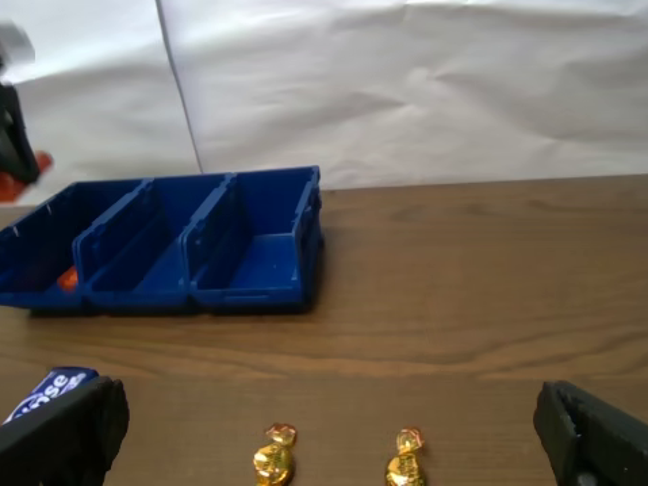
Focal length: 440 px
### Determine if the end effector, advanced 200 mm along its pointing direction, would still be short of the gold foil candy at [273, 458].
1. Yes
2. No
2

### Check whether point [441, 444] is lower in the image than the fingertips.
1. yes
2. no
1

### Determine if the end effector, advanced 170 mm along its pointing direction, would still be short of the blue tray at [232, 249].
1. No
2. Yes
2

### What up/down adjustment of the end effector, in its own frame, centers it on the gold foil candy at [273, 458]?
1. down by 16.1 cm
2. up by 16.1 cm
1

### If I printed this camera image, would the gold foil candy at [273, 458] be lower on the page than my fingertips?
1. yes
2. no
1

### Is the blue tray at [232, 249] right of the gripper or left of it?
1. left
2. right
1

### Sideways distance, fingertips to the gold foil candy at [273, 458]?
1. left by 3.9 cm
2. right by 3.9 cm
1

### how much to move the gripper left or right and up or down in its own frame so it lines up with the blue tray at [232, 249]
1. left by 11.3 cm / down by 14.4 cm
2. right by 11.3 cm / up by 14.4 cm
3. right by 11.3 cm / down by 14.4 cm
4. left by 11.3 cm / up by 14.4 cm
1

